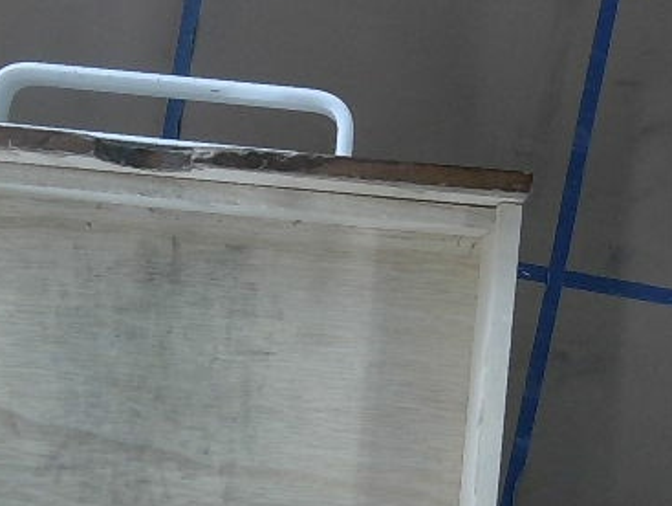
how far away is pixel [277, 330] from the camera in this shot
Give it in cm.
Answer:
41.3 cm.
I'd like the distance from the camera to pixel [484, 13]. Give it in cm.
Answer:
50.5 cm.
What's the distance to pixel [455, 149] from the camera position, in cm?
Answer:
51.1 cm.
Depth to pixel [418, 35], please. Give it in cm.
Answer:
50.9 cm.
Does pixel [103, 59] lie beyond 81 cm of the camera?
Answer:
Nope.
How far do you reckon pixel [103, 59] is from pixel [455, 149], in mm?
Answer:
220 mm.
